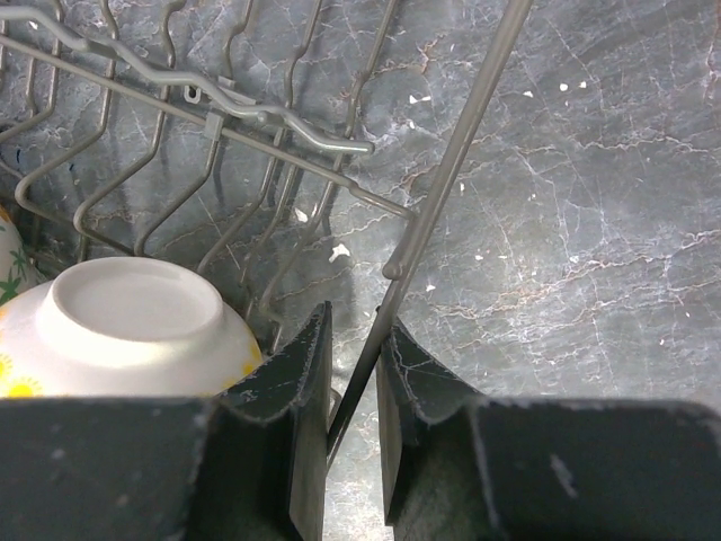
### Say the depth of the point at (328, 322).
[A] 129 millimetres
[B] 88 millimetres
[A]

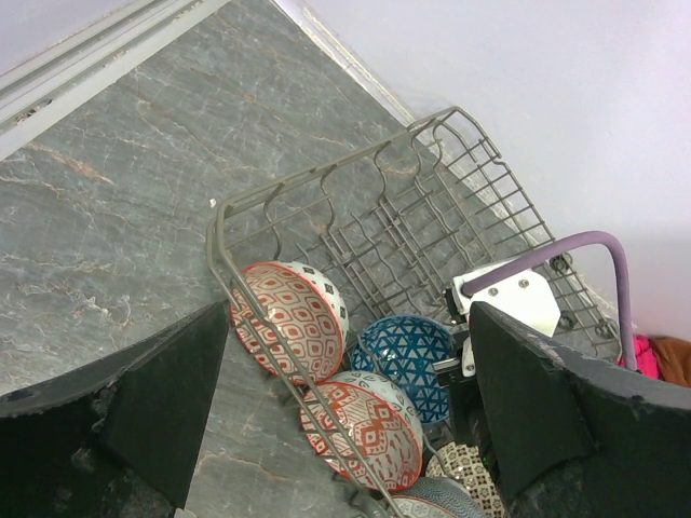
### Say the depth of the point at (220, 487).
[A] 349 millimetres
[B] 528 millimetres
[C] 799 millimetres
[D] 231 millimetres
[A]

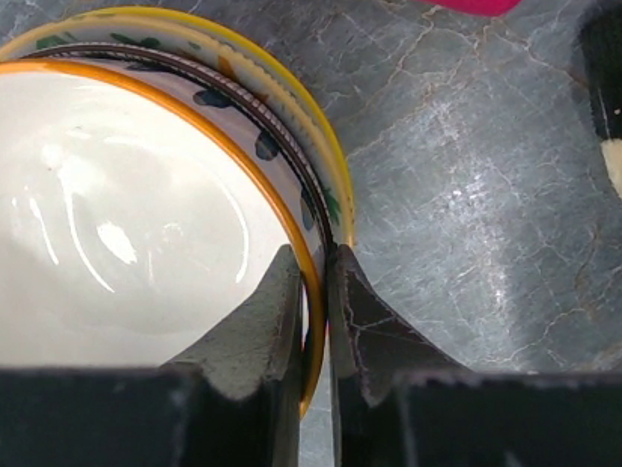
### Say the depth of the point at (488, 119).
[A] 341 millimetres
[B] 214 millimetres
[B]

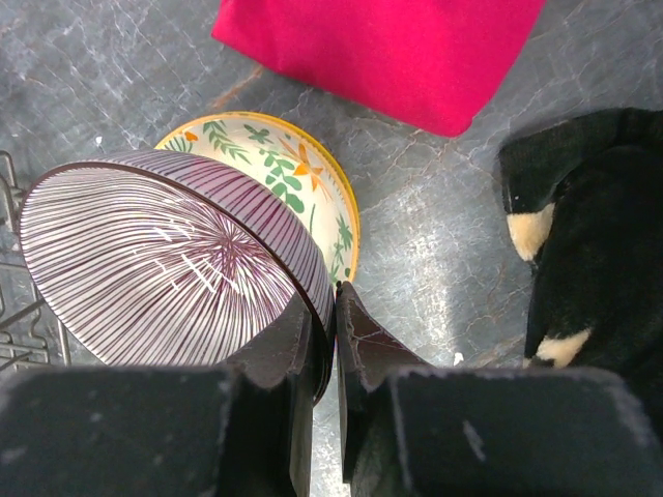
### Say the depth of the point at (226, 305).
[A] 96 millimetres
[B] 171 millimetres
[B]

